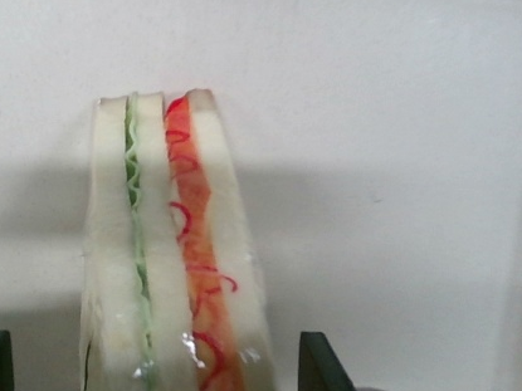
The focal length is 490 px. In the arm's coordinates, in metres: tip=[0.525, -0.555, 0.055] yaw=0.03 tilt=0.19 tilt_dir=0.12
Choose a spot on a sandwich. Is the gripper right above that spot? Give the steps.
Sandwich: at (155, 289)
Where the gripper would land: (159, 338)
Offset right in the image: about -0.003 m
Offset up in the image: about 0.023 m
Image right, in the arm's axes = (cos(yaw), sin(yaw)) = (cos(0.03), sin(0.03)) = (1.000, 0.030)
Image up, in the arm's axes = (-sin(yaw), cos(yaw)) = (-0.030, 1.000)
Move = offset right * image right + offset up * image up = -0.003 * (1.000, 0.030) + 0.023 * (-0.030, 1.000) = (-0.004, 0.023) m
New position = tip + move = (0.525, -0.555) + (-0.004, 0.023) = (0.521, -0.532) m
Length of the move = sqrt((-0.004)^2 + 0.023^2) = 0.023 m
Lined up (within 0.02 m)? 0.023 >= 0.02, so no
